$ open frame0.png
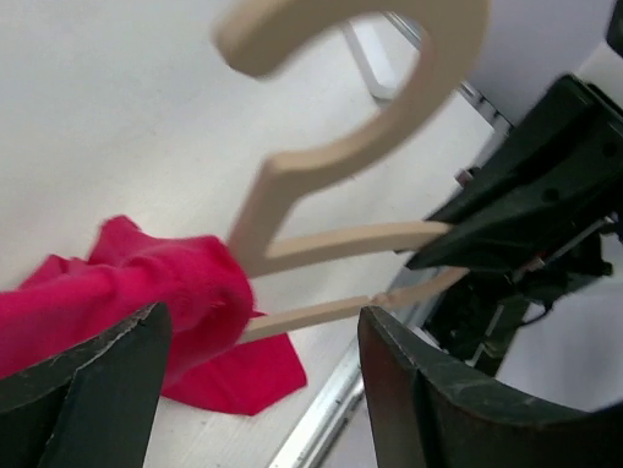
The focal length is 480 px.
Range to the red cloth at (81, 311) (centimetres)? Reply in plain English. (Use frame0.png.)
The red cloth at (81, 311) lies at roughly 15.3 cm from the camera.
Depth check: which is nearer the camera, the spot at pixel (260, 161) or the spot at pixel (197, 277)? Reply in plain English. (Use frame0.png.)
Between the spot at pixel (260, 161) and the spot at pixel (197, 277), the lens is nearest to the spot at pixel (197, 277).
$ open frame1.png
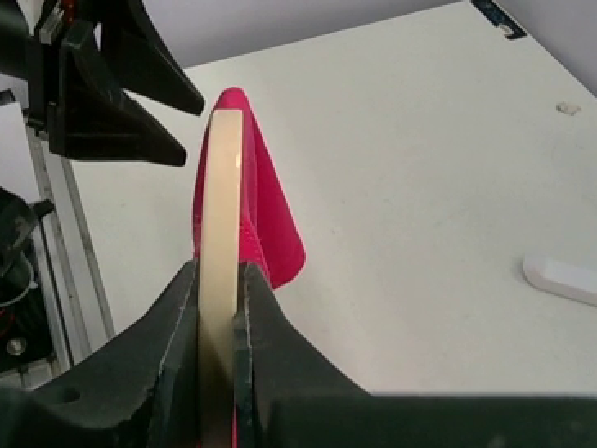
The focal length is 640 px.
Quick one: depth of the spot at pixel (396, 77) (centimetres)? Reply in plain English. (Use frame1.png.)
The depth of the spot at pixel (396, 77) is 91.6 cm.
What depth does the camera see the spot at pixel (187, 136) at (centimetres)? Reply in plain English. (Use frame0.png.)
The camera is separated from the spot at pixel (187, 136) by 48.0 cm.
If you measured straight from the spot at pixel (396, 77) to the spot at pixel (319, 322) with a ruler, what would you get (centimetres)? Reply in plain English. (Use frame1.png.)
The estimated distance from the spot at pixel (319, 322) to the spot at pixel (396, 77) is 41.0 cm.
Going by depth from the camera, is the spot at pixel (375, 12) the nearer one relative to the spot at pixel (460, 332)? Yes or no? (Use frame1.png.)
No.
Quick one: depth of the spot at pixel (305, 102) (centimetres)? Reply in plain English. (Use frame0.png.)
The range from the camera to the spot at pixel (305, 102) is 55.7 cm.
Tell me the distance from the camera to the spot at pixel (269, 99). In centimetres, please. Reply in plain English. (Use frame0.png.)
The distance from the camera to the spot at pixel (269, 99) is 53.8 cm.
